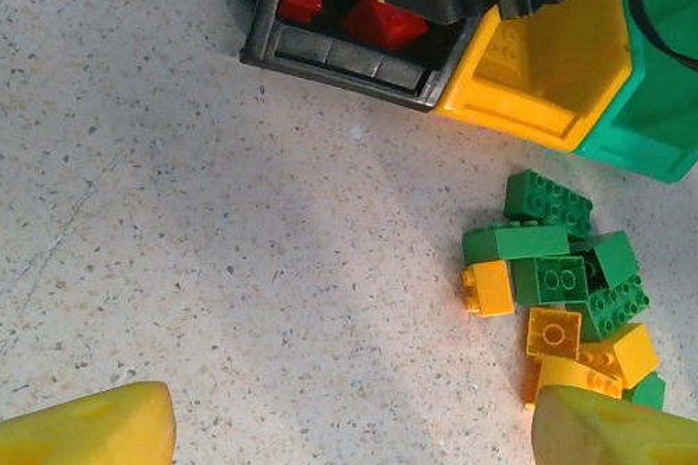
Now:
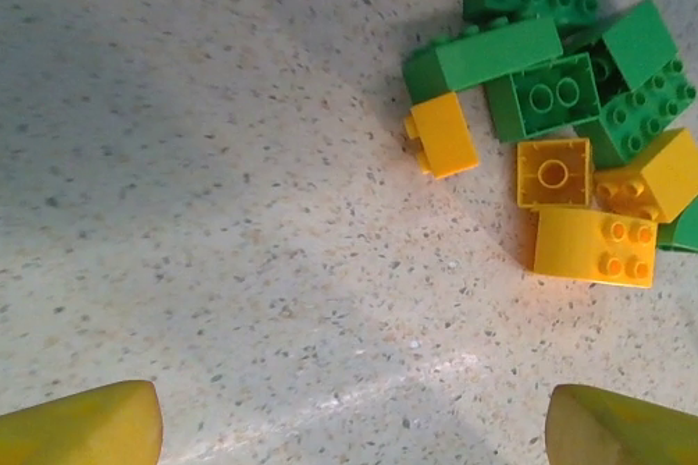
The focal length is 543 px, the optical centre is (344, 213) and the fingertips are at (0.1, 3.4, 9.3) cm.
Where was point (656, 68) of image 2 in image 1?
[625, 278]
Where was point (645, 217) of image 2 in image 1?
[614, 380]
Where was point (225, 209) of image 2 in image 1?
[337, 304]
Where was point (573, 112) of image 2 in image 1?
[570, 294]
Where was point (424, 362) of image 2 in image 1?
[447, 459]
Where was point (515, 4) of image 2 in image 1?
[541, 214]
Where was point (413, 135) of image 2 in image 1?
[470, 283]
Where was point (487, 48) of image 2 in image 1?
[524, 236]
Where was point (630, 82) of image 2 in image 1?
[609, 282]
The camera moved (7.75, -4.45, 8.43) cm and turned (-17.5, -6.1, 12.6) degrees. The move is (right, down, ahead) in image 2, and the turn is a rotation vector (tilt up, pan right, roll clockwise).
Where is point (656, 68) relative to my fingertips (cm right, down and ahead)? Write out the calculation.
Match in image 1: (625, 278)
Lens distortion: small
With the camera's turn undone = (625, 278) rotated by (17.5, 6.1, -12.6) degrees = (702, 34)
Parallax in x = 702 - 656 = 46 px
Pixels from centre = 702 - 344 = 358 px
Depth = (focal length * move right - pixels from centre * move ahead) / parallax = (543 * 7.75 - 358 * 8.43) / 46 = (4208.25 - 3017.94) / 46 = 1190.31 / 46 = 25.9 cm
Right of the camera ~ 15.1 cm
Down from the camera ~ -7.0 cm
From the fingertips = (right, down, depth) - fingertips = (15.1, -7.0, 25.9) - (0.1, 3.4, 9.3) = (15.0, -10.4, 16.6) cm
Is that point where the fingertips would close? no
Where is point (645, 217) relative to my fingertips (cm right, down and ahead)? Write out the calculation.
Match in image 1: (614, 380)
Lens distortion: small
With the camera's turn undone = (614, 380) rotated by (17.5, 6.1, -12.6) degrees = (694, 145)
Parallax in y = 145 - 217 = -72 px
Pixels from centre = 145 - 213 = -68 px
Depth = (focal length * move down - pixels from centre * move ahead) / parallax = (543 * (-4.45) - (-68) * 8.43) / (-72) = (-2416.35 - (-573.24)) / (-72) = -1843.11 / (-72) = 25.6 cm
Right of the camera ~ 14.3 cm
Down from the camera ~ 0.2 cm
From the fingertips = (right, down, depth) - fingertips = (14.3, 0.2, 25.6) - (0.1, 3.4, 9.3) = (14.2, -3.2, 16.3) cm
Is that point where the fingertips would close? no
